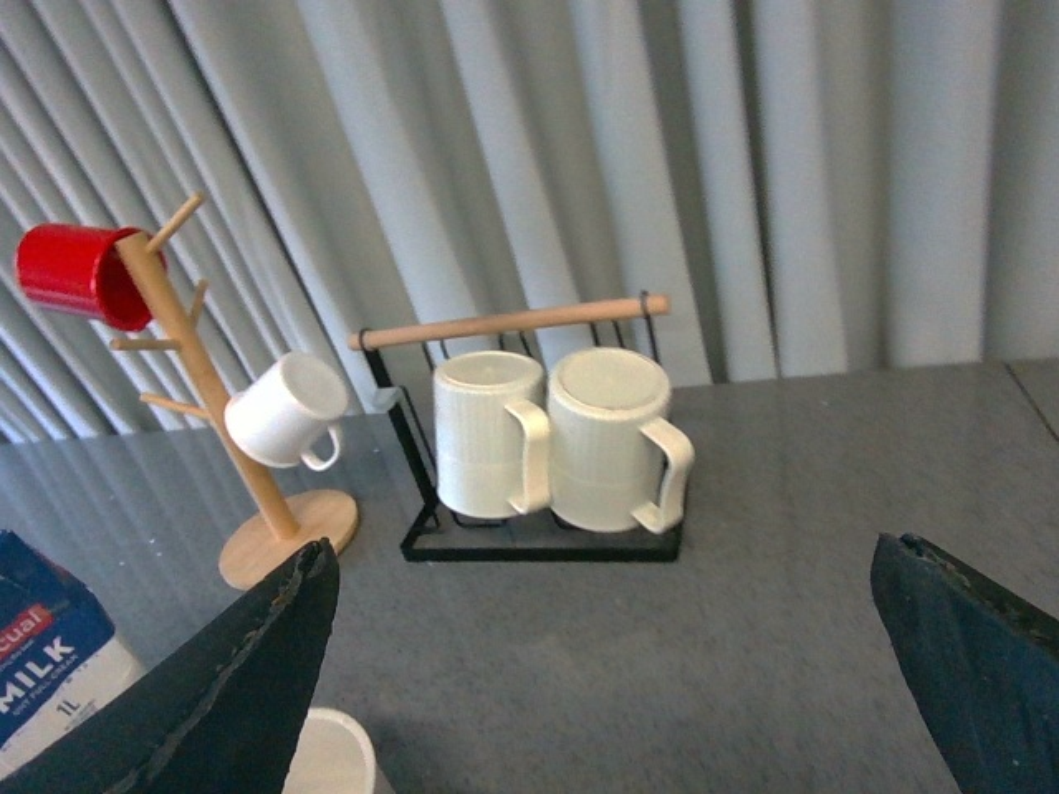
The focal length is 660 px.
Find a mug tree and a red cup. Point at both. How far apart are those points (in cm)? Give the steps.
Mug tree: pixel (282, 536), depth: about 60.4 cm
Red cup: pixel (70, 275), depth: about 47.1 cm
Offset in the image plane: about 23.9 cm
Depth offset = 60.4 - 47.1 = 13.3 cm
Total distance = sqrt(offset in the image plane^2 + depth offset^2) = sqrt(23.9^2 + 13.3^2) = 27.4 cm
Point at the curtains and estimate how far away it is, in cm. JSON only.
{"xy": [745, 164], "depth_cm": 56.5}
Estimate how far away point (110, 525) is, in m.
0.75
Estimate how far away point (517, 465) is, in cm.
45.0
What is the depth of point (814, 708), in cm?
35.4
